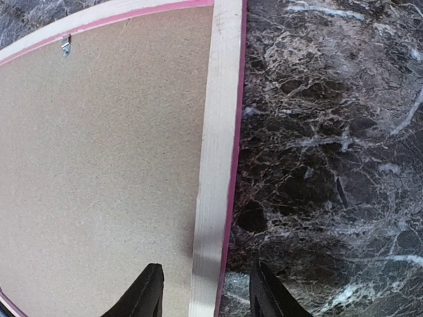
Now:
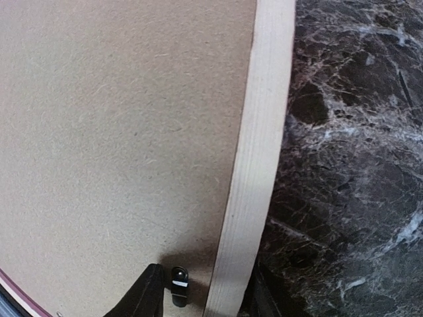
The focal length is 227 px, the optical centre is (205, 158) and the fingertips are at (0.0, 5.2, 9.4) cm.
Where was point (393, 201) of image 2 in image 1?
[326, 279]
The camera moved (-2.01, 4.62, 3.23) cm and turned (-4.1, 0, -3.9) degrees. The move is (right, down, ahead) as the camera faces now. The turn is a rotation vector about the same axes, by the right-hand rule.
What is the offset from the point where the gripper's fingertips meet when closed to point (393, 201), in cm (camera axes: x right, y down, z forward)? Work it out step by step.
Match in image 1: (326, 279)
Lens distortion: too large to triangulate
Depth by eye: about 7.6 cm
Right of the camera: about 8.4 cm
Down from the camera: about 1.9 cm
Offset = (right, down, depth) - fingertips = (8.4, 1.9, 7.6) - (0.0, 5.2, 9.4) = (8.4, -3.3, -1.8) cm
Would the fingertips close on that exact spot? no
